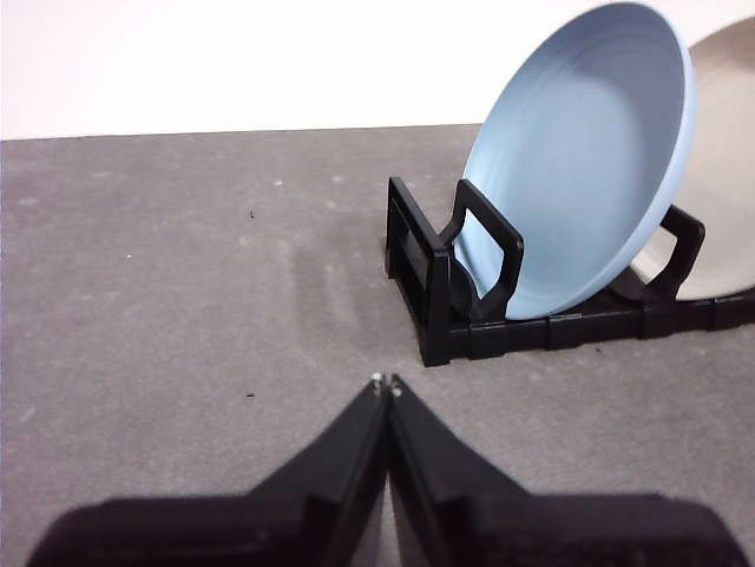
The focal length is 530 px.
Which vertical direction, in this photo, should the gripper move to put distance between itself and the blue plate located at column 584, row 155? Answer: down
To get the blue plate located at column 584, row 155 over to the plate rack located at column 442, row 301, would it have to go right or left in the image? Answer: left
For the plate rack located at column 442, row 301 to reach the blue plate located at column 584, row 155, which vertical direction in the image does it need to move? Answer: up
